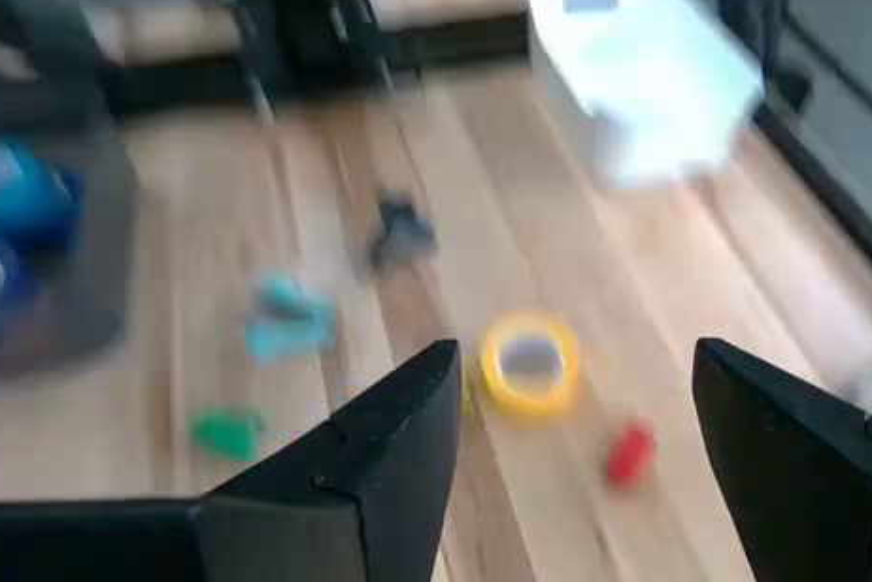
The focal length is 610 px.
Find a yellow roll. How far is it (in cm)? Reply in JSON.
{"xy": [531, 335], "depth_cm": 38.4}
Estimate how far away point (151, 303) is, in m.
0.40
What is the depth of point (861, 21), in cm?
227.5
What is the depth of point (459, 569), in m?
0.32
